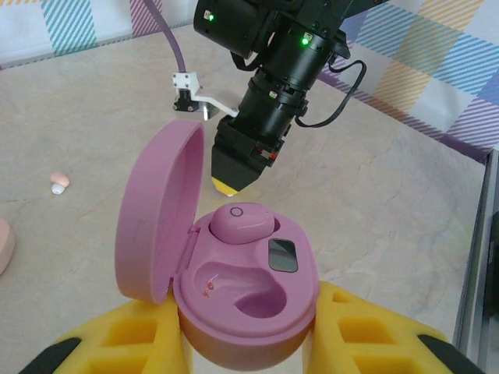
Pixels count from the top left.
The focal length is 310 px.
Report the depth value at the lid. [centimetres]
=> 5.9
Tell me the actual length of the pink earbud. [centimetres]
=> 2.0
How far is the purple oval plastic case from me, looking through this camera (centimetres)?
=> 8.5
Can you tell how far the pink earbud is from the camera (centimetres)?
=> 9.5
